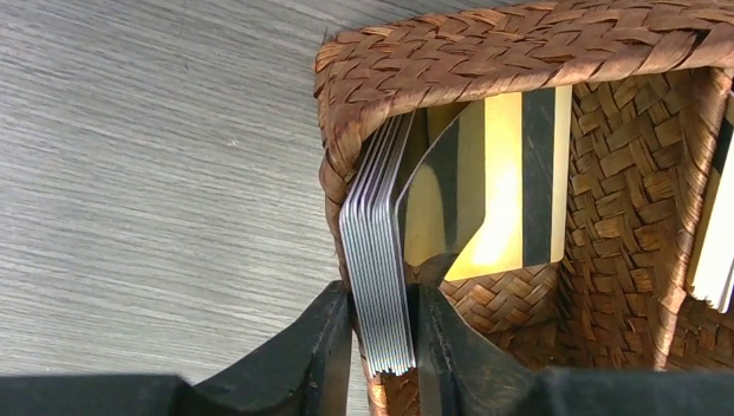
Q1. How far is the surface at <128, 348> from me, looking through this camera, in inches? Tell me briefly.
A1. The surface at <128, 348> lies at roughly 9.1 inches from the camera.

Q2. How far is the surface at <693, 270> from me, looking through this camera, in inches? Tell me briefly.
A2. The surface at <693, 270> lies at roughly 5.9 inches from the camera.

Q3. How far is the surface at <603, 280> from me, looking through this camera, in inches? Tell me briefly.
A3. The surface at <603, 280> lies at roughly 7.9 inches from the camera.

